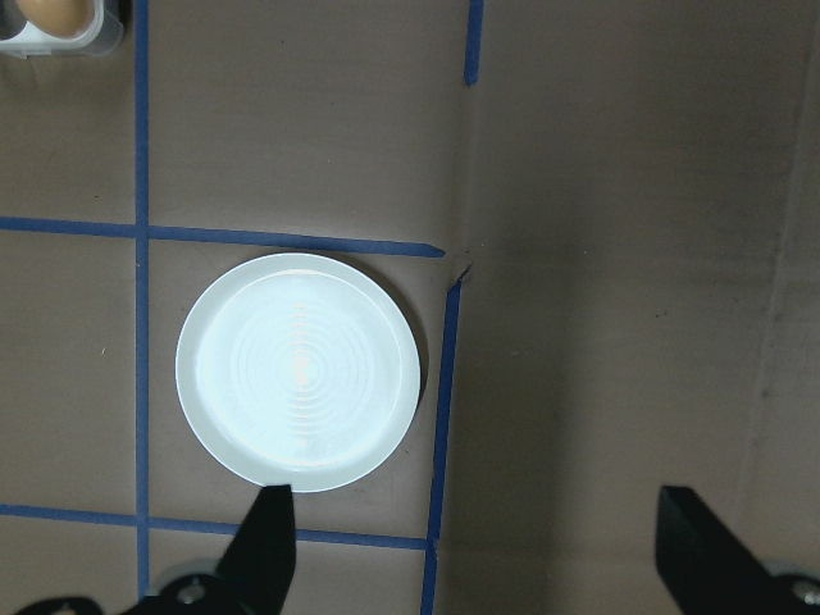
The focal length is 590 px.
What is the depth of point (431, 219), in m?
0.432
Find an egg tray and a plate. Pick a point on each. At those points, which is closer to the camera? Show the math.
Egg tray: at (46, 39), depth ≈ 39.2 cm
Plate: at (297, 372), depth ≈ 44.8 cm
Compare the depths: 39.2 < 44.8
Closer: egg tray
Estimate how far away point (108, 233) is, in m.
0.443
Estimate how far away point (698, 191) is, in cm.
42.2
